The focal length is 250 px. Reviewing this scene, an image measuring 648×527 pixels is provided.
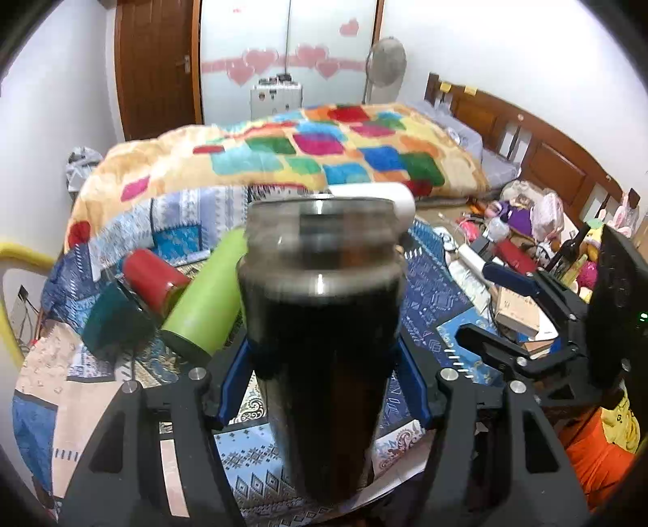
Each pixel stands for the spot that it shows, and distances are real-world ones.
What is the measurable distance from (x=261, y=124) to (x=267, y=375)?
1.002 meters

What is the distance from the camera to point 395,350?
0.317ft

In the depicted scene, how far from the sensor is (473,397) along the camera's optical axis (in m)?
0.061

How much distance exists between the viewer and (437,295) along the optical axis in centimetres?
32.1

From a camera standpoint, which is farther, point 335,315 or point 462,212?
point 462,212

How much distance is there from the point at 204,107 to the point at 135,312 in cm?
201.8

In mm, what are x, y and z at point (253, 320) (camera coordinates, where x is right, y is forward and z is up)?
(-26, 87, -22)

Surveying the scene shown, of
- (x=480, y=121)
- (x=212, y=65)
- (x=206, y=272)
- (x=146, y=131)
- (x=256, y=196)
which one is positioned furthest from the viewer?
(x=146, y=131)

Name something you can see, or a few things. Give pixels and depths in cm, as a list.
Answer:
- black cup [320,345]: 8.1 cm
- red cup [152,280]: 23.8 cm
- green bottle [203,296]: 22.3 cm

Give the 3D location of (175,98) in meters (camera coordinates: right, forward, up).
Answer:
(-1.480, 1.746, 1.614)

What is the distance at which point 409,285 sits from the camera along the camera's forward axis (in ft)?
1.083

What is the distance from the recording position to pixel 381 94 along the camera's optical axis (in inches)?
70.19

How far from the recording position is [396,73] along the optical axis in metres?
1.427

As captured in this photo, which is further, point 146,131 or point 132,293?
point 146,131

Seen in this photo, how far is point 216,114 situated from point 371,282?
85.31 inches

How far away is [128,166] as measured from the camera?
54.0 centimetres

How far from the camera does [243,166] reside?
0.555 m

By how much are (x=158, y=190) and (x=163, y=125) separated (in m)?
2.279
